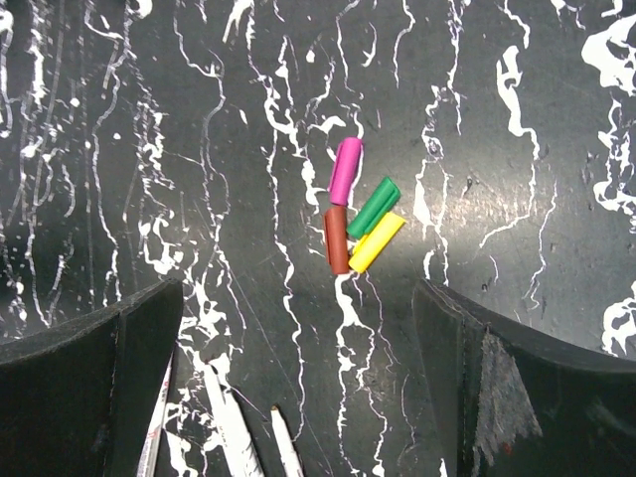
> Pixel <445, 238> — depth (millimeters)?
Approximately 234 millimeters
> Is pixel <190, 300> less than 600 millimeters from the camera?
Yes
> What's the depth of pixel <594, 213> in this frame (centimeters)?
Approximately 21.6 centimeters
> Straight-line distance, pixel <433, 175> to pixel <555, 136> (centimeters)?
Approximately 7.0 centimeters
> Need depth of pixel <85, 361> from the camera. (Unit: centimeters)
Approximately 8.3 centimeters
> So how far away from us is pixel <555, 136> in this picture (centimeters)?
Approximately 22.1 centimeters
